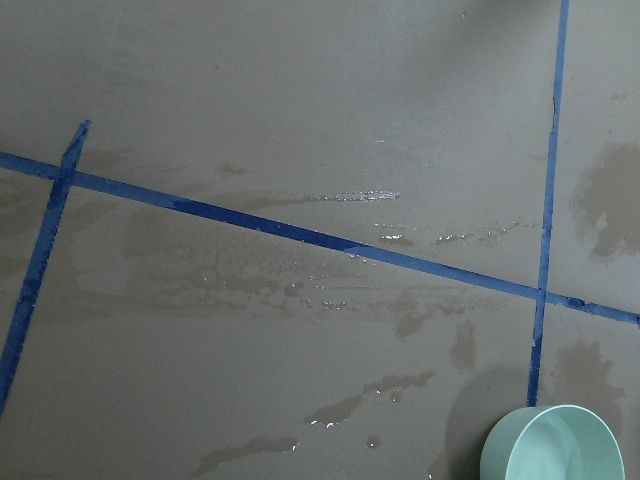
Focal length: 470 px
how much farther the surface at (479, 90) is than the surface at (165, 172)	10.0 centimeters.
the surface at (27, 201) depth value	29.3 centimeters.
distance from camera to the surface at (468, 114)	41.6 centimeters.
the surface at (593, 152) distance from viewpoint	46.3 centimeters.
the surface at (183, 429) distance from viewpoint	30.8 centimeters.
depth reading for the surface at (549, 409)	35.6 centimeters.
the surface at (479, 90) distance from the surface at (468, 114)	2.8 centimeters.
